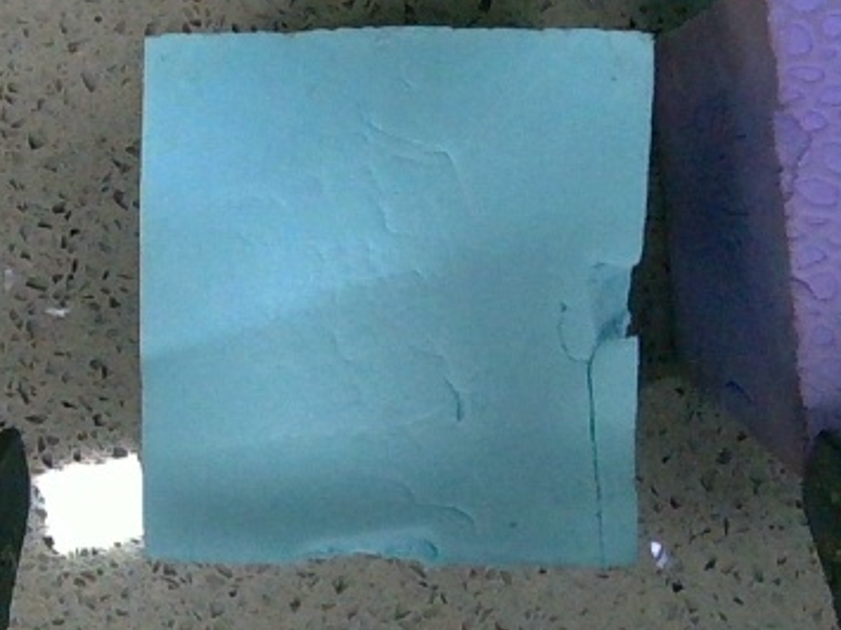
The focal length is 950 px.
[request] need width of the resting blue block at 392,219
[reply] 5.1 cm
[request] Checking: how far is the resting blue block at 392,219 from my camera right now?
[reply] 10.0 cm
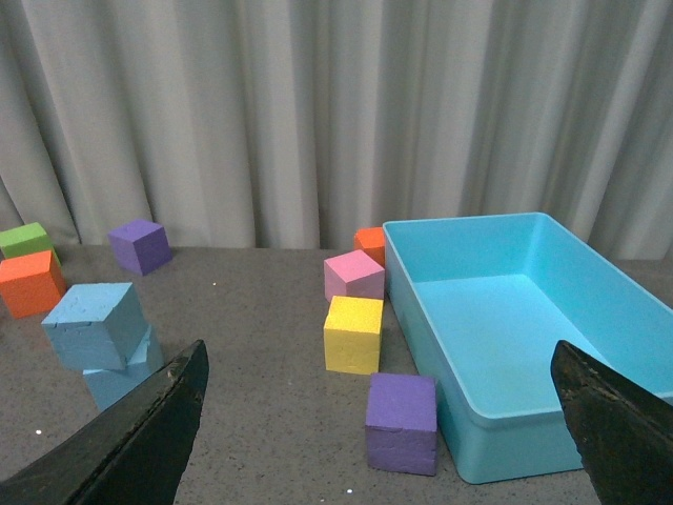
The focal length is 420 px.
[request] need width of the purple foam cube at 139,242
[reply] 8.0 cm
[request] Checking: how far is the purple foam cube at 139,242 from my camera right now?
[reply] 61.7 cm
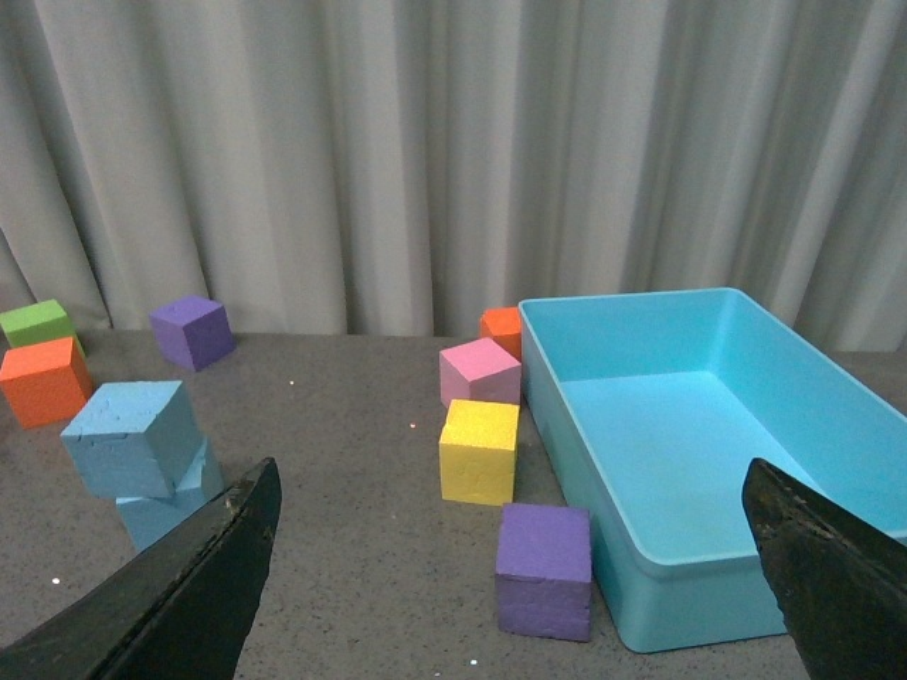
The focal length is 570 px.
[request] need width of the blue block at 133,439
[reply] 9.0 cm
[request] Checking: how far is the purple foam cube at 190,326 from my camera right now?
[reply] 61.8 cm
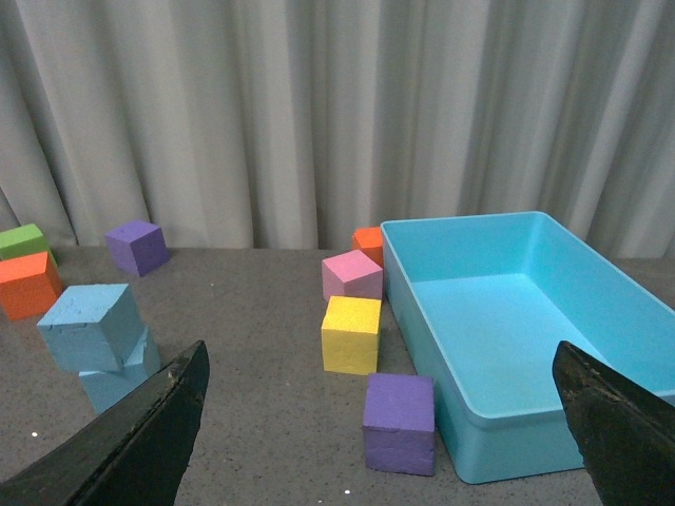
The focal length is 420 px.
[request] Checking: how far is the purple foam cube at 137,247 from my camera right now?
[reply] 61.8 cm
